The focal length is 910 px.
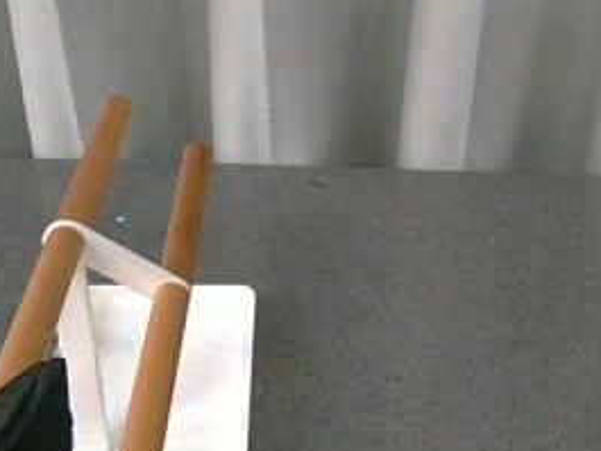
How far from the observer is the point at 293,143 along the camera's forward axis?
2.258 feet

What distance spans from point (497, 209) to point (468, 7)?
0.476 feet

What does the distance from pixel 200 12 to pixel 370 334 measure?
276 mm

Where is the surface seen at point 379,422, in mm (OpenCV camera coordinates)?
(42, 102, 471)

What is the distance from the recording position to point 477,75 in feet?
2.134

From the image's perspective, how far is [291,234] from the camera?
0.620m

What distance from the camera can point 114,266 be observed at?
0.376 m

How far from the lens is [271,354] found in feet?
1.689

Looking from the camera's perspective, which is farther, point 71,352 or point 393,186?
point 393,186

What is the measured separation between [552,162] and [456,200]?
11.1 centimetres

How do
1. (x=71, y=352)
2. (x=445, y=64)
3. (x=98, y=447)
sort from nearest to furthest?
1. (x=71, y=352)
2. (x=98, y=447)
3. (x=445, y=64)

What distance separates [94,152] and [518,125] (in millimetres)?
385

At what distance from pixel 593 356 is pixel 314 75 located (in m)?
0.284

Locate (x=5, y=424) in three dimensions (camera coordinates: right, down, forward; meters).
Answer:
(-0.028, 0.019, 0.087)

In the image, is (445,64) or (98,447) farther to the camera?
(445,64)

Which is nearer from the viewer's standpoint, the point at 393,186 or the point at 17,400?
the point at 17,400

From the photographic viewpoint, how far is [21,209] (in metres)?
0.639

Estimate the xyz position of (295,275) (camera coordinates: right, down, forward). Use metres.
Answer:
(-0.002, 0.032, 0.579)

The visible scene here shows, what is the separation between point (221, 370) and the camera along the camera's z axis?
496mm

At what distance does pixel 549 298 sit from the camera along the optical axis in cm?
56.1

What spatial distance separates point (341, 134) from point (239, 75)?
3.82 inches

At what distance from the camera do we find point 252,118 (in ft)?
2.206

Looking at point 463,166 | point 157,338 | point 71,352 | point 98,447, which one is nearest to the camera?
point 157,338
